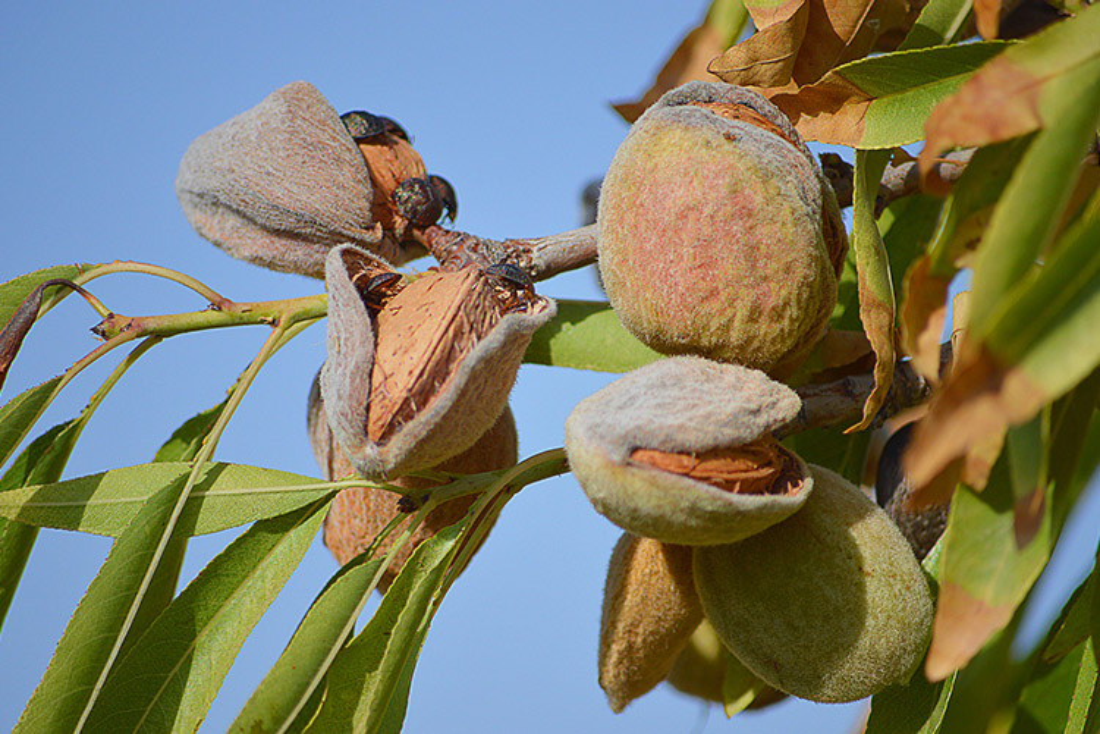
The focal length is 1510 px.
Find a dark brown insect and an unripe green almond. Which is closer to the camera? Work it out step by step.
Dark brown insect: pixel (371, 125), depth ≈ 24.7 cm
Unripe green almond: pixel (720, 232), depth ≈ 19.1 cm
Compare the depths: 19.1 < 24.7
Closer: unripe green almond
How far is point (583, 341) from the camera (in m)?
0.25
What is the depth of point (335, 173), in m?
0.24
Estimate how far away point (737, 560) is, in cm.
20.0
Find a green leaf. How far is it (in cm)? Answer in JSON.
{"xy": [874, 279], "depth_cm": 19.0}
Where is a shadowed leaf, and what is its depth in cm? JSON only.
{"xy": [882, 96], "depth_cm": 19.8}
